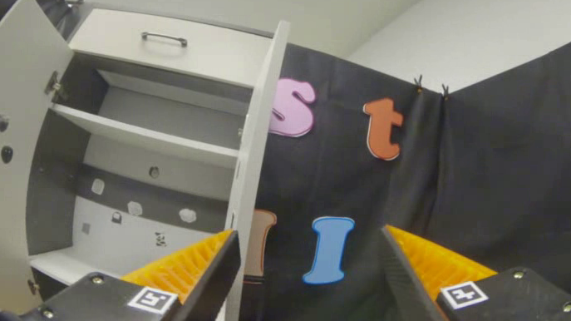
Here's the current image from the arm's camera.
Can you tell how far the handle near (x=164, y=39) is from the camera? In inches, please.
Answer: 20 in.
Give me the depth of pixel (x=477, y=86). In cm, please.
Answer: 90 cm.
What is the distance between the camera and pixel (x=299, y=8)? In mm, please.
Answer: 1976 mm.
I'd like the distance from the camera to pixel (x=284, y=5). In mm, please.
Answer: 1957 mm.
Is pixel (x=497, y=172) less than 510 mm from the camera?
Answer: No.
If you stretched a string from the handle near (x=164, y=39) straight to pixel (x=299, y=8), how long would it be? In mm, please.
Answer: 1919 mm.
